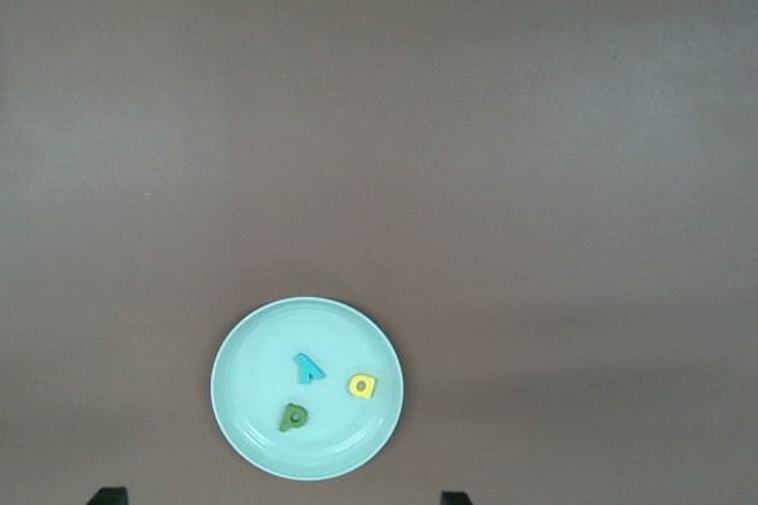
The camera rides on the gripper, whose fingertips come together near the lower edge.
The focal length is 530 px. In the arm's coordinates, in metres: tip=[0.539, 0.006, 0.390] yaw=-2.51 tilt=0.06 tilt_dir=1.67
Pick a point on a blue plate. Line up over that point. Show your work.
Blue plate: pixel (307, 377)
Going straight down, the gripper lands at: (320, 306)
Error right in the image ≈ -0.015 m
Error up in the image ≈ -0.077 m
Image right, in the arm's axes = (cos(yaw), sin(yaw)) = (cos(-2.51), sin(-2.51)) = (-0.807, -0.590)
Image up, in the arm's axes = (-sin(yaw), cos(yaw)) = (0.590, -0.807)
Move = error right · image right + error up · image up = -0.015 · (-0.807, -0.590) + (-0.077) · (0.590, -0.807) = (-0.033, 0.071) m
Goal = tip + move = (0.539, 0.006) + (-0.033, 0.071) = (0.506, 0.077) m
Distance to move = √((-0.033)² + 0.071²) = 0.078 m
Already lined up (within 0.02 m)? 0.078 ≥ 0.02, so no
